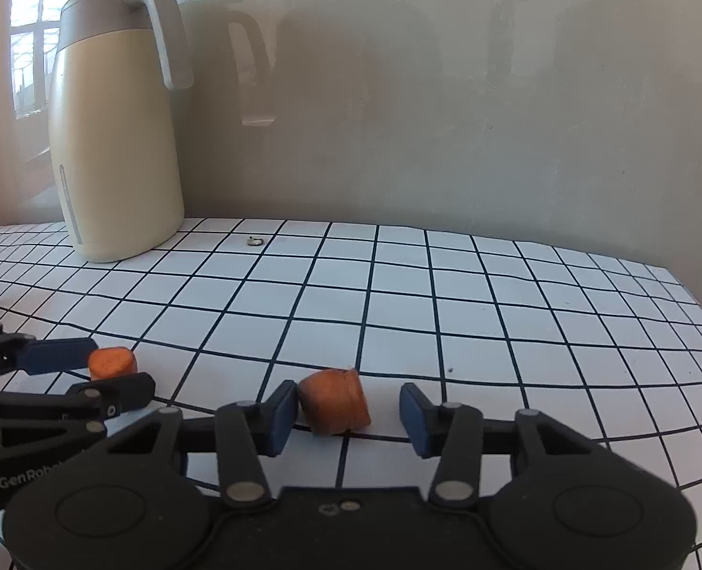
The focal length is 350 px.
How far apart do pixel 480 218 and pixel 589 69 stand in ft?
0.713

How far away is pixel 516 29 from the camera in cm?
25.1

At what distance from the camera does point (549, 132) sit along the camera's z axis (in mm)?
300

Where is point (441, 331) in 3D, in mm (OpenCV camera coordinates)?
(58, 29, 223)

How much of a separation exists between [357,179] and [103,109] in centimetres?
25.9

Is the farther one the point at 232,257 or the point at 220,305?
the point at 232,257

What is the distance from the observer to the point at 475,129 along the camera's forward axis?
1.030ft

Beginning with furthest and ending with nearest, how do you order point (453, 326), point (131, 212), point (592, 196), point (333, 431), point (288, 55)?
point (592, 196) > point (288, 55) > point (131, 212) > point (453, 326) > point (333, 431)

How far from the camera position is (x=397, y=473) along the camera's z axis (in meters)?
0.139

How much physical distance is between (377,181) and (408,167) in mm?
36

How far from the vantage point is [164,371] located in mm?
183

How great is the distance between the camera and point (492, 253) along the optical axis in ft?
1.047

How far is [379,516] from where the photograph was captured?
0.049m

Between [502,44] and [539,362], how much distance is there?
0.958 ft

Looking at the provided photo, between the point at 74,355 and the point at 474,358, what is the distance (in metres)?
0.242

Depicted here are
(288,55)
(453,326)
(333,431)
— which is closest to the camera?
(333,431)

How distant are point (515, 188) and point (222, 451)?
36.4 cm

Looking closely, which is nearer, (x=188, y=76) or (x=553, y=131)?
(x=188, y=76)

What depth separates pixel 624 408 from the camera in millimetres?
161

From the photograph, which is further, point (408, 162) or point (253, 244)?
point (408, 162)

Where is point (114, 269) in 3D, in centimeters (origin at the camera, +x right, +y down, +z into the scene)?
(-22.0, -1.7, 27.7)

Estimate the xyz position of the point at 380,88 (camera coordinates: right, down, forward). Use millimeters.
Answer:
(28, -192, 306)

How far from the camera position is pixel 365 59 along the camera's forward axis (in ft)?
0.960
